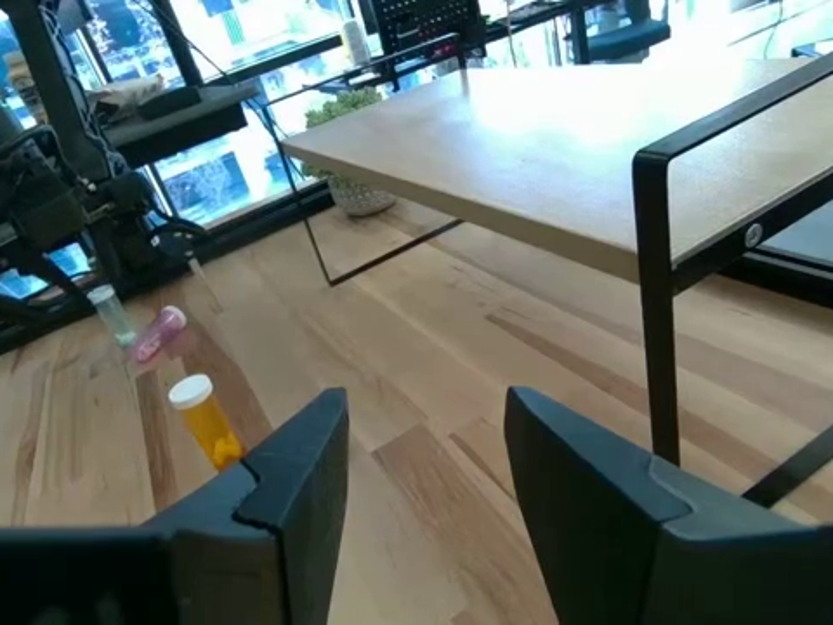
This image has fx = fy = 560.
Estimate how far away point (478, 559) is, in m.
0.262
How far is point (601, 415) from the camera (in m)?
0.316
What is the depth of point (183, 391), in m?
0.347
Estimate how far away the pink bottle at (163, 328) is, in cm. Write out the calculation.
True size ≈ 6.3 cm
Endpoints: (134, 358), (180, 311)
Apparent size = √((180 − 134)² + (358 − 311)²) = 66 px
Distance from the camera = focal length × true size ÷ apparent size = 560 × 6.3 ÷ 66 = 53.5 cm
